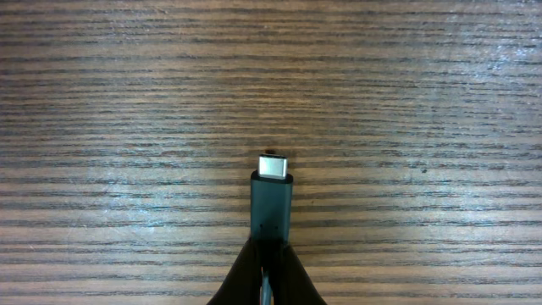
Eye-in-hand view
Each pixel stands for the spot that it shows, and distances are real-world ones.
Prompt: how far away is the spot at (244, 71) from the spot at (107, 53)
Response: 35mm.

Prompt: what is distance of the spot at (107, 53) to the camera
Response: 70mm.

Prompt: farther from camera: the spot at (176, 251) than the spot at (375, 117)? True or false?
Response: True.

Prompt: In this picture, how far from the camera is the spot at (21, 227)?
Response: 94mm.

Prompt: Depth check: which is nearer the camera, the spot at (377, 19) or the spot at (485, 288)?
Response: The spot at (377, 19).

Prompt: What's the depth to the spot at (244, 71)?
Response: 71mm.

